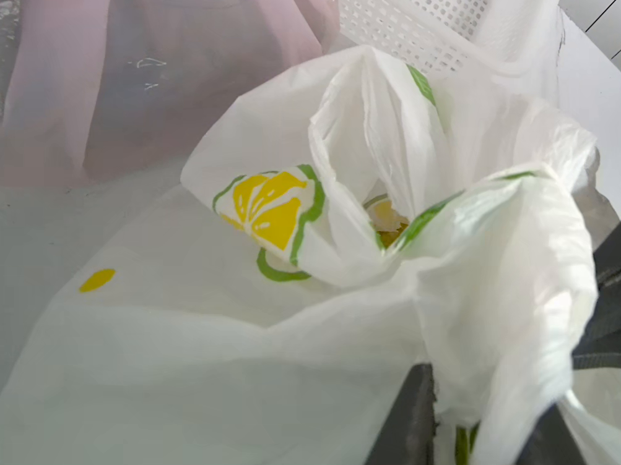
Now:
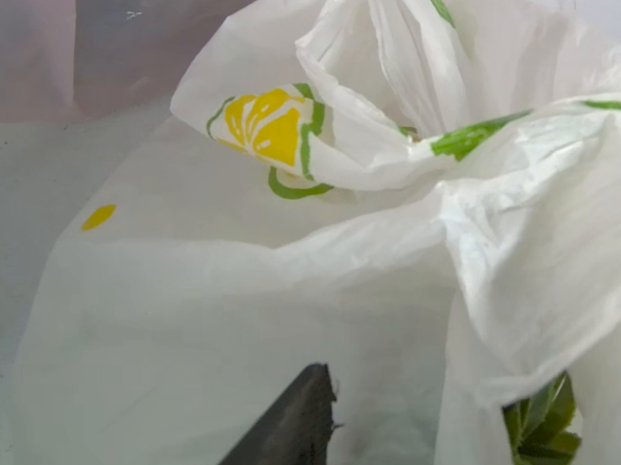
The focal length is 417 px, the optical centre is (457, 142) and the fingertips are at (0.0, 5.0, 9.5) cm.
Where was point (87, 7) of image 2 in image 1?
[110, 81]
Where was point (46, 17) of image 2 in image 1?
[72, 91]
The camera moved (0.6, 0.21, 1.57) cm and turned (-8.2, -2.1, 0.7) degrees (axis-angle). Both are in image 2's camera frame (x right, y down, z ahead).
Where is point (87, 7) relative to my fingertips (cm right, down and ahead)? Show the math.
Match in image 1: (110, 81)
Lens distortion: small
With the camera's turn undone = (110, 81) rotated by (8.2, 2.1, -0.7) degrees = (124, 25)
Disparity in x = 124 - 87 = 37 px
Pixels from centre = 124 - 457 = -333 px
Depth = (focal length * move right - pixels from centre * move ahead) / disparity = (417 * 0.6 - (-333) * 1.57) / 37 = (250.2 - (-522.81)) / 37 = 773.01 / 37 = 20.9 cm
Right of the camera ~ -18.7 cm
Down from the camera ~ -6.4 cm
Offset = (right, down, depth) - fingertips = (-18.7, -6.4, 20.9) - (0.0, 5.0, 9.5) = (-18.7, -11.4, 11.4) cm
Would the fingertips close on that exact spot? no
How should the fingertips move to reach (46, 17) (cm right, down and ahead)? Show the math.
Match in image 1: (72, 91)
Lens distortion: small
With the camera's turn undone = (72, 91) rotated by (8.2, 2.1, -0.7) degrees = (89, 36)
Disparity in x = 89 - 46 = 43 px
Pixels from centre = 89 - 457 = -368 px
Depth = (focal length * move right - pixels from centre * move ahead) / disparity = (417 * 0.6 - (-368) * 1.57) / 43 = (250.2 - (-577.76)) / 43 = 827.96 / 43 = 19.3 cm
Right of the camera ~ -19.2 cm
Down from the camera ~ -5.5 cm
Offset = (right, down, depth) - fingertips = (-19.2, -5.5, 19.3) - (0.0, 5.0, 9.5) = (-19.2, -10.5, 9.8) cm
Would the fingertips close on that exact spot? no
